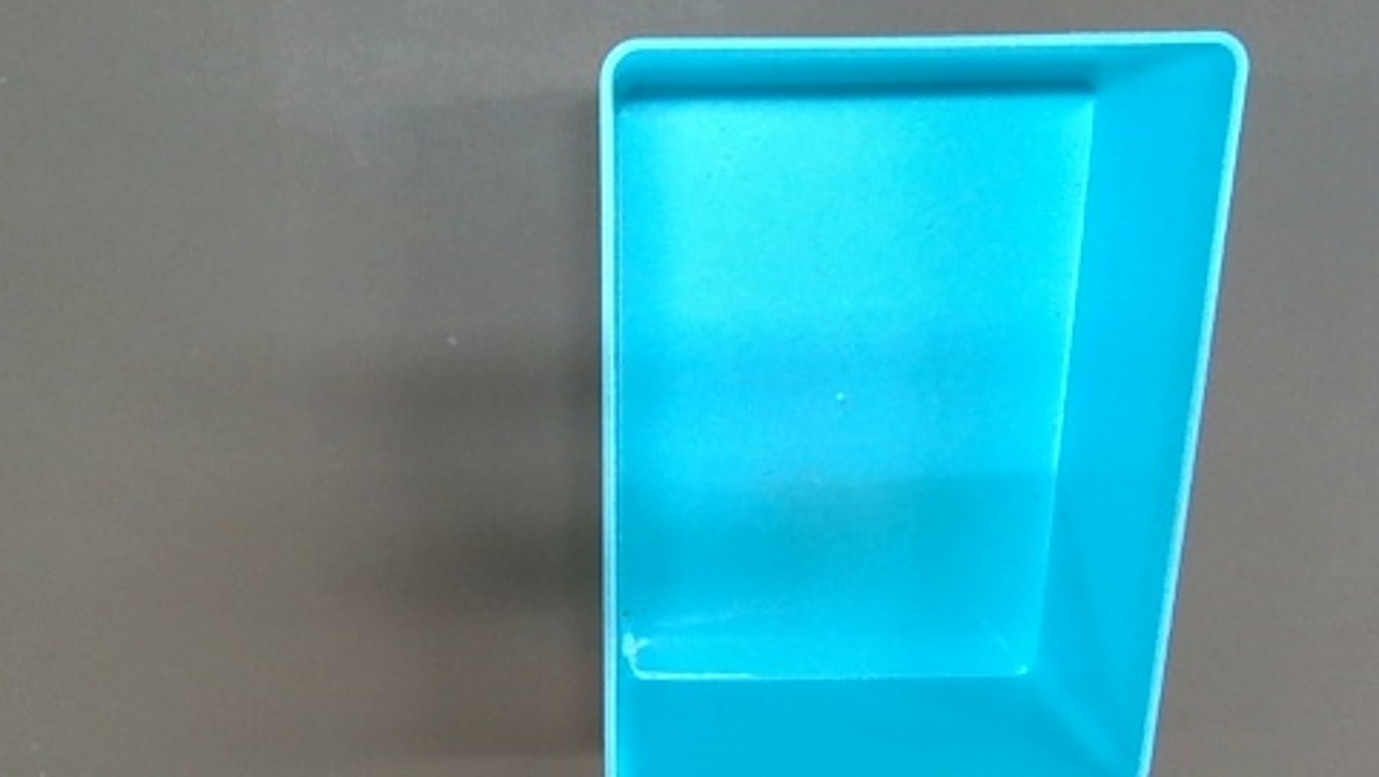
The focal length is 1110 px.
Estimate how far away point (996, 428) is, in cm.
54.7
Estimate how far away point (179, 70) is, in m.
0.507
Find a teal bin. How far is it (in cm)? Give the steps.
Pixel: (910, 270)
Edges: (606, 420), (1196, 414)
Size in the image = √((1196 - 606)² + (420 - 414)²) = 590 px
Real size ≈ 25.6 cm
Depth = focal length · real size / size in the image = 1110 · 25.6 / 590 = 48.2 cm
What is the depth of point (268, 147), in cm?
51.5
